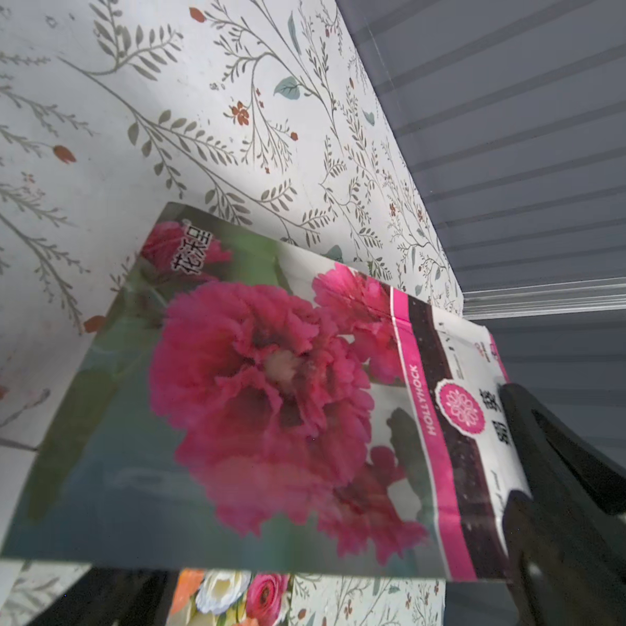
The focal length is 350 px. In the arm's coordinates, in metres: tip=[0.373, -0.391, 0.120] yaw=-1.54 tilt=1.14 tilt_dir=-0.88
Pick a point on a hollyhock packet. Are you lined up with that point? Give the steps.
Hollyhock packet: at (277, 429)
Spot straight below the gripper: (338, 511)
Gap right in the image ≈ -0.008 m
Gap up in the image ≈ 0.019 m
Image right, in the arm's axes = (cos(yaw), sin(yaw)) = (cos(-1.54), sin(-1.54)) = (0.031, -1.000)
Image up, in the arm's axes = (-sin(yaw), cos(yaw)) = (1.000, 0.031)
Move = gap right * image right + gap up * image up = -0.008 * (0.031, -1.000) + 0.019 * (1.000, 0.031) = (0.019, 0.009) m
Goal = tip + move = (0.373, -0.391) + (0.019, 0.009) = (0.392, -0.382) m
Length of the move = sqrt(0.019^2 + 0.009^2) = 0.021 m
Lined up (within 0.02 m)? 0.021 >= 0.02, so no
